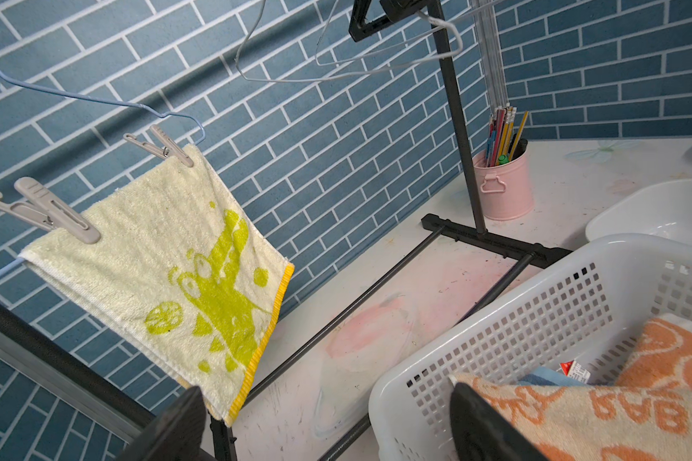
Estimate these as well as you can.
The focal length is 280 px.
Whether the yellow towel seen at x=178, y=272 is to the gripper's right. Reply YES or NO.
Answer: NO
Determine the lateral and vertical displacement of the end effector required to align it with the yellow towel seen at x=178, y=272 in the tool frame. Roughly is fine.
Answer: 16 cm left and 9 cm down
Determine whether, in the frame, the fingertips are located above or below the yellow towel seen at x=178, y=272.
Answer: below
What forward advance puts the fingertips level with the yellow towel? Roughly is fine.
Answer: 18 cm
